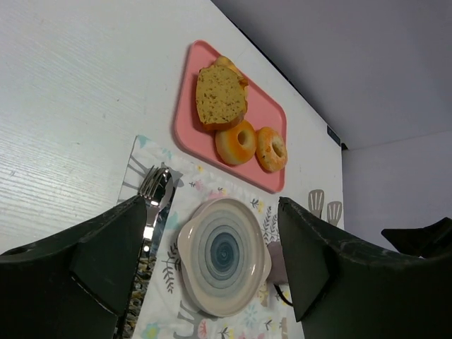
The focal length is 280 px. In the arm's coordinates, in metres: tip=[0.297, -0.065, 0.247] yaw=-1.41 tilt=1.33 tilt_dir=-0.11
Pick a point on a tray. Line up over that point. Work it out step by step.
Tray: pixel (196, 141)
Going straight down, the gripper lands at: (60, 232)
Offset right in the image ≈ 0.180 m
Offset up in the image ≈ 0.165 m
Image right, in the arm's axes = (cos(yaw), sin(yaw)) = (cos(-1.41), sin(-1.41)) = (0.160, -0.987)
Image up, in the arm's axes = (-sin(yaw), cos(yaw)) = (0.987, 0.160)
Move = offset right × image right + offset up × image up = 0.180 × (0.160, -0.987) + 0.165 × (0.987, 0.160) = (0.192, -0.151) m
New position = tip + move = (0.297, -0.065) + (0.192, -0.151) = (0.489, -0.216) m
Length of the move = √(0.192² + (-0.151)²) = 0.244 m
Already lined up (within 0.02 m)? 0.244 ≥ 0.02, so no
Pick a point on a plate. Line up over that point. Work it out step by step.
Plate: pixel (224, 256)
Going straight down, the gripper lands at: (60, 232)
Offset right in the image ≈ 0.252 m
Offset up in the image ≈ -0.018 m
Image right, in the arm's axes = (cos(yaw), sin(yaw)) = (cos(-1.41), sin(-1.41)) = (0.160, -0.987)
Image up, in the arm's axes = (-sin(yaw), cos(yaw)) = (0.987, 0.160)
Move = offset right × image right + offset up × image up = 0.252 × (0.160, -0.987) + (-0.018) × (0.987, 0.160) = (0.023, -0.252) m
New position = tip + move = (0.297, -0.065) + (0.023, -0.252) = (0.320, -0.317) m
Length of the move = √(0.023² + (-0.252)²) = 0.253 m
Already lined up (within 0.02 m)? 0.253 ≥ 0.02, so no
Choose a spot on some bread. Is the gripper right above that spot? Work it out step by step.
Bread: pixel (222, 106)
Going straight down, the gripper lands at: (60, 232)
Offset right in the image ≈ 0.188 m
Offset up in the image ≈ 0.216 m
Image right, in the arm's axes = (cos(yaw), sin(yaw)) = (cos(-1.41), sin(-1.41)) = (0.160, -0.987)
Image up, in the arm's axes = (-sin(yaw), cos(yaw)) = (0.987, 0.160)
Move = offset right × image right + offset up × image up = 0.188 × (0.160, -0.987) + 0.216 × (0.987, 0.160) = (0.243, -0.151) m
New position = tip + move = (0.297, -0.065) + (0.243, -0.151) = (0.540, -0.216) m
Length of the move = √(0.243² + (-0.151)²) = 0.286 m
Lined up (within 0.02 m)? 0.286 ≥ 0.02, so no
